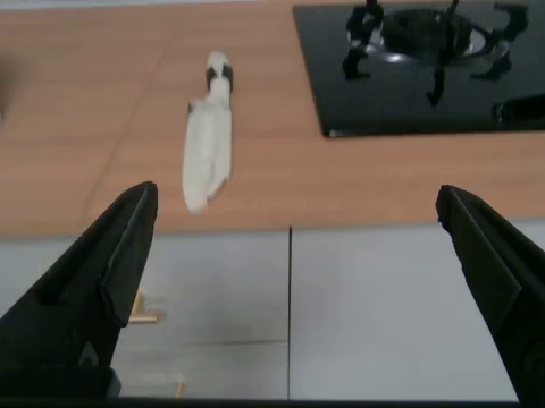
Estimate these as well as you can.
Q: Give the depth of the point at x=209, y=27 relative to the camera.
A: ~55.5 centimeters.
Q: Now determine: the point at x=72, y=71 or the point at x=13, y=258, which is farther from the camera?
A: The point at x=72, y=71.
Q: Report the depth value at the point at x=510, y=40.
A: ~47.2 centimeters.
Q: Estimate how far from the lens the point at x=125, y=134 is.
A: ~35.7 centimeters.
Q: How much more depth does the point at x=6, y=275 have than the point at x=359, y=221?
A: ~9.3 centimeters.
